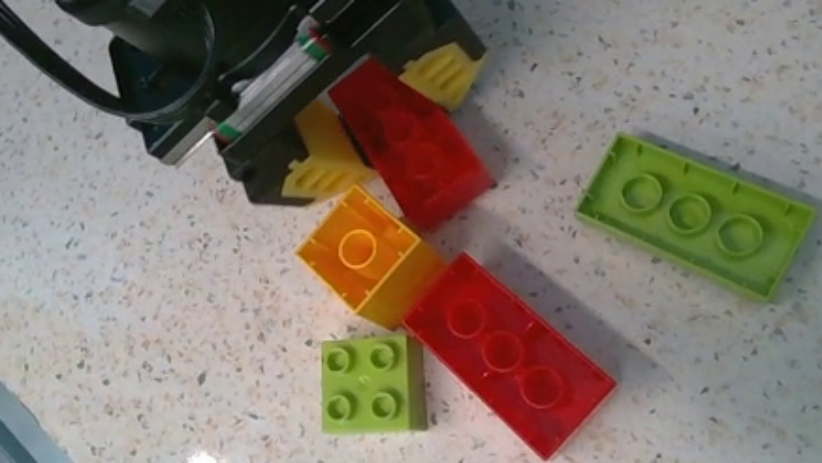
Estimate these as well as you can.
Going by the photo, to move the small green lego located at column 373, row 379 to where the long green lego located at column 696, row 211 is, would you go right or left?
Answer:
Right.
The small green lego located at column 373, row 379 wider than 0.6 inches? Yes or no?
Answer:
Yes.
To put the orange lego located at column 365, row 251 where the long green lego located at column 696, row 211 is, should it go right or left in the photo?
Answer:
Right.
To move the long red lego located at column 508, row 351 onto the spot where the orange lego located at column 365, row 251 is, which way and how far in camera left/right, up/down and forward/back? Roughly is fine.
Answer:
Left by 2 inches, up by 1 inch and forward by 0 inches.
